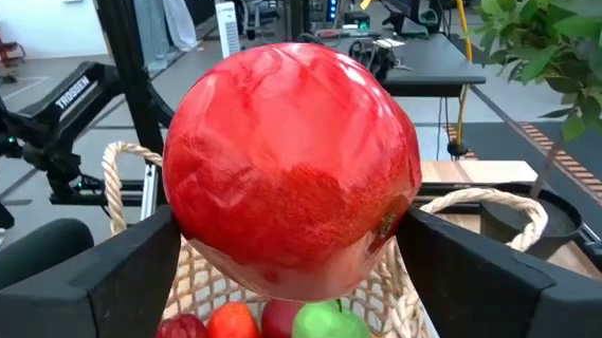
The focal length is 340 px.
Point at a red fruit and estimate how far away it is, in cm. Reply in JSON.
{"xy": [292, 164], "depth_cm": 8.0}
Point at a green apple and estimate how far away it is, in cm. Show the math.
Location: (330, 326)
Opposite edges: (293, 324), (366, 324)
Size in the image = 366 − 293 = 73 px
Real size ≈ 7.6 cm
Distance = focal length × real size / size in the image = 340 × 7.6 / 73 = 35.4 cm
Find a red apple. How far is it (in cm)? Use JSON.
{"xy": [280, 310], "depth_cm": 40.6}
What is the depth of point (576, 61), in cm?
34.8
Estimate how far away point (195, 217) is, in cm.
9.0
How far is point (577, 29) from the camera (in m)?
0.329
